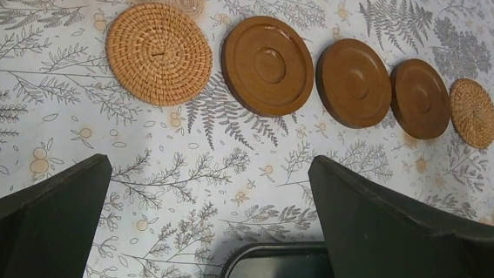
Input: Tell me which way, left or right, the TCP should go for the woven coaster at <158, 50>.
Output: Hmm, left.
Input: Are my finger tips less than 500 mm off from the wooden coaster at <266, 60>?
Output: Yes
